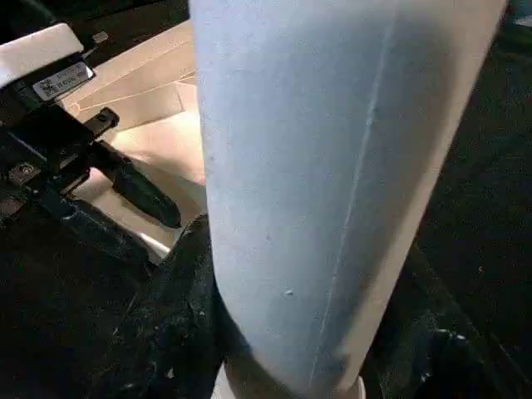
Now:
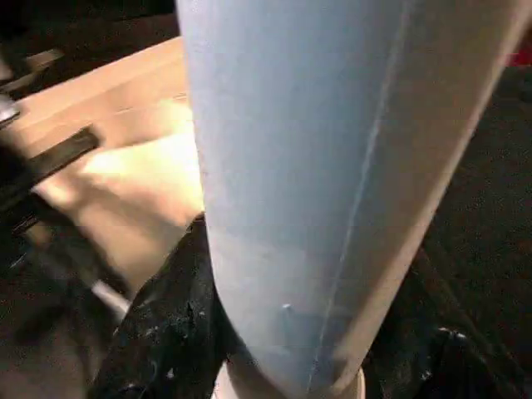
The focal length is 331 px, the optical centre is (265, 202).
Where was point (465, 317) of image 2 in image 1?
on the gripper
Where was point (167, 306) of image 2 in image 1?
on the gripper
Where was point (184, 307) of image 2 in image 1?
on the gripper
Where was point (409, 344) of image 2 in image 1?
on the gripper
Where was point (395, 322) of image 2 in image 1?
on the gripper
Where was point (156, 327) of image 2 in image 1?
on the gripper
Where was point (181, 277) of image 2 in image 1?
on the gripper
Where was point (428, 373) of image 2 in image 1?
on the gripper
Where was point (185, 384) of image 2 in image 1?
on the gripper
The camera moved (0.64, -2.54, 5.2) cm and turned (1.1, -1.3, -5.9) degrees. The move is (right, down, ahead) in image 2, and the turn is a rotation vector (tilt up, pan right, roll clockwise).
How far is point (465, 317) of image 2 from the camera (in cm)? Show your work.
In image 1: it moves with the camera, so can't triangulate
Depth by eye ~ 6.2 cm
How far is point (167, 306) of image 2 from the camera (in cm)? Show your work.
In image 1: it moves with the camera, so can't triangulate
Depth by eye ~ 6.3 cm
